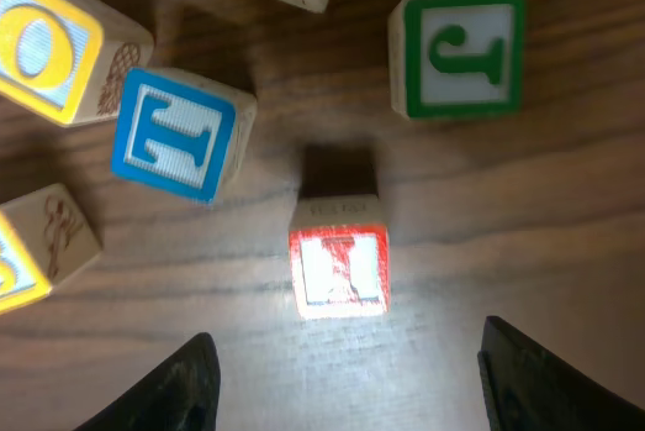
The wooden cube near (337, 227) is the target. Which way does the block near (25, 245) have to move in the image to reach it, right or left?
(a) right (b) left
a
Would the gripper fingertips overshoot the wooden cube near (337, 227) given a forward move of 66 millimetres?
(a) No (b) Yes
b
